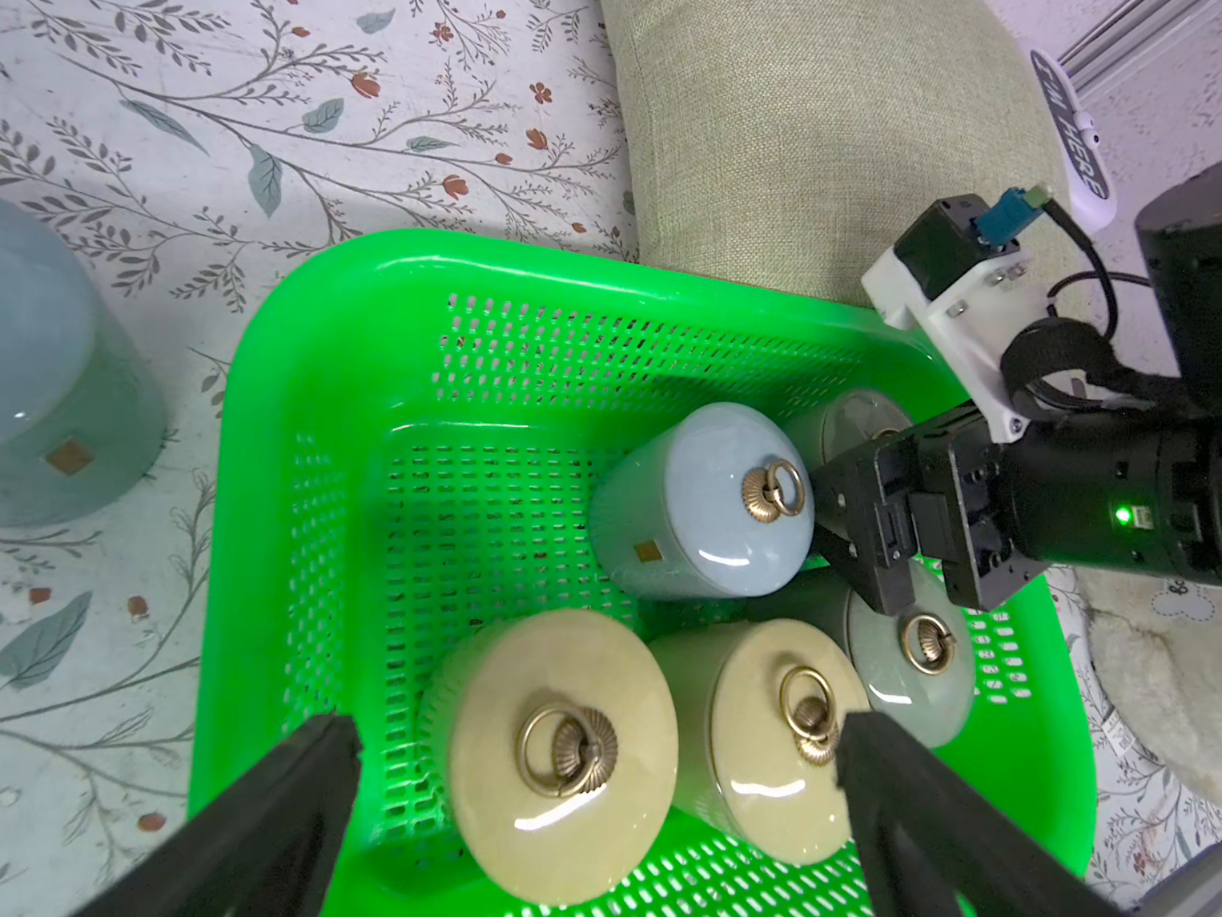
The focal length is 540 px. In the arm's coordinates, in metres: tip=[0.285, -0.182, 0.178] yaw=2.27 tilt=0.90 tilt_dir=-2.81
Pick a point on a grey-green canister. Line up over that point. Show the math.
Grey-green canister: pixel (838, 423)
Going straight down, the gripper lands at: (506, 703)
Gap right in the image ~ 0.167 m
Gap up in the image ~ 0.117 m
Image right, in the arm's axes = (cos(yaw), sin(yaw)) = (cos(2.27), sin(2.27)) = (-0.644, 0.765)
Image up, in the arm's axes = (-sin(yaw), cos(yaw)) = (-0.765, -0.644)
Move = gap right * image right + gap up * image up = 0.167 * (-0.644, 0.765) + 0.117 * (-0.765, -0.644) = (-0.197, 0.052) m
Target = tip + move = (0.285, -0.182) + (-0.197, 0.052) = (0.088, -0.130) m
Length of the move = sqrt((-0.197)**2 + 0.052**2) = 0.204 m
Already lined up (within 0.02 m)? 0.204 >= 0.02, so no
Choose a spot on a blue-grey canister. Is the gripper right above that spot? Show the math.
Blue-grey canister: pixel (6, 360)
Going straight down, the gripper lands at: (506, 703)
Gap right in the image ~ -0.138 m
Gap up in the image ~ 0.082 m
Image right, in the arm's axes = (cos(yaw), sin(yaw)) = (cos(2.27), sin(2.27)) = (-0.644, 0.765)
Image up, in the arm's axes = (-sin(yaw), cos(yaw)) = (-0.765, -0.644)
Move = gap right * image right + gap up * image up = -0.138 * (-0.644, 0.765) + 0.082 * (-0.765, -0.644) = (0.026, -0.158) m
Target = tip + move = (0.285, -0.182) + (0.026, -0.158) = (0.311, -0.340) m
Length of the move = sqrt(0.026**2 + (-0.158)**2) = 0.160 m
Lined up (within 0.02 m)? 0.160 >= 0.02, so no
